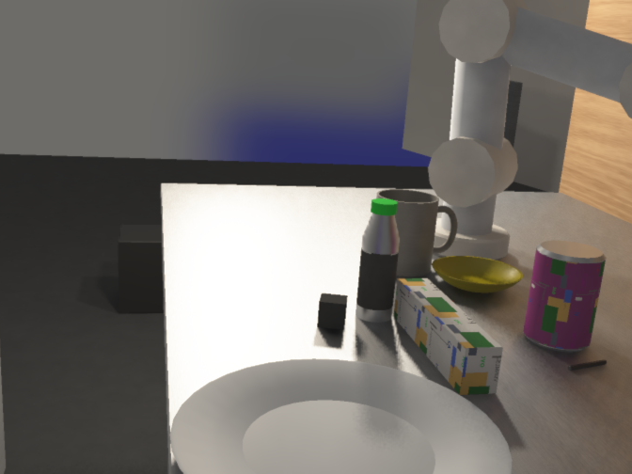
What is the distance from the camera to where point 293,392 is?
68.3 centimetres

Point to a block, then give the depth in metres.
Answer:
[332, 311], 0.846 metres

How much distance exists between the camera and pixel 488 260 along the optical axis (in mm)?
1078

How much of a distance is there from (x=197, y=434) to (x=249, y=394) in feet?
0.280

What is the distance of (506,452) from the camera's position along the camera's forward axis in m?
0.590

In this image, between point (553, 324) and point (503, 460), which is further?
point (553, 324)

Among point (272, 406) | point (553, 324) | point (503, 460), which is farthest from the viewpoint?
point (553, 324)

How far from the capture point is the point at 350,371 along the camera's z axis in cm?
71.6

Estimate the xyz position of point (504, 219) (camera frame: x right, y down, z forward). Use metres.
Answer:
(0.357, -0.033, 1.421)

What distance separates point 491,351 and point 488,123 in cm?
49.6

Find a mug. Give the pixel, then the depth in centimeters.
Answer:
[418, 229], 103.6 centimeters

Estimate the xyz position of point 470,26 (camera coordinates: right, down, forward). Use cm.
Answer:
(22.1, -30.0, 107.0)

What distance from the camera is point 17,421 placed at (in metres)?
1.820

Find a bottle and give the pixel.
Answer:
(378, 263)

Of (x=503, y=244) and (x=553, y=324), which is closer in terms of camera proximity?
(x=553, y=324)

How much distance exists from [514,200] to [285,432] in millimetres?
1093

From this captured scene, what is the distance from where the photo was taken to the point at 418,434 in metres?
0.634

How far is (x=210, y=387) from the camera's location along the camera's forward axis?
0.660 metres

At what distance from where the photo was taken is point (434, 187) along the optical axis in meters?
1.148

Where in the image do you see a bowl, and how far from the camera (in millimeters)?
(477, 273), 1070 millimeters

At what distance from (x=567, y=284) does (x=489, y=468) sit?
0.304 m
